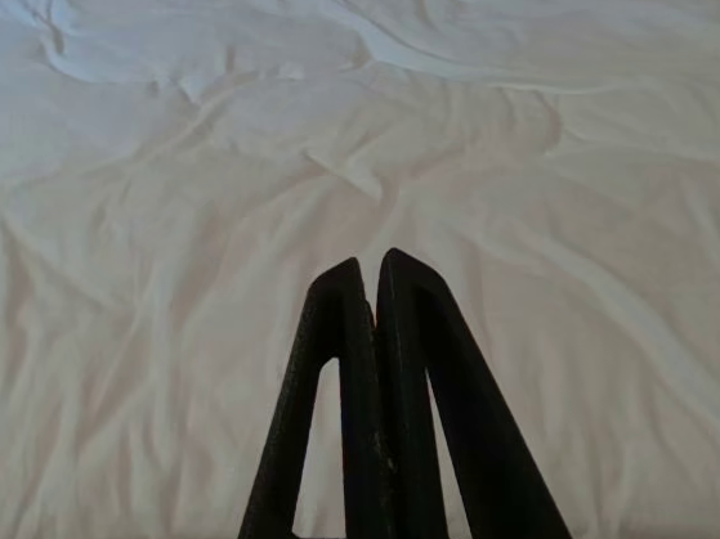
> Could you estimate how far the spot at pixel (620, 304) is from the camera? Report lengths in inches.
20.6
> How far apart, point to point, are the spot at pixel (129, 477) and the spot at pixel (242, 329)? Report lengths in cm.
11.1
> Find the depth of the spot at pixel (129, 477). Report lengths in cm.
43.1
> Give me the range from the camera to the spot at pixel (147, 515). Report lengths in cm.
42.3
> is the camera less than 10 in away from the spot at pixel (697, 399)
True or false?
false
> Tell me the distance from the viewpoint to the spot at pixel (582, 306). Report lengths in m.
0.523
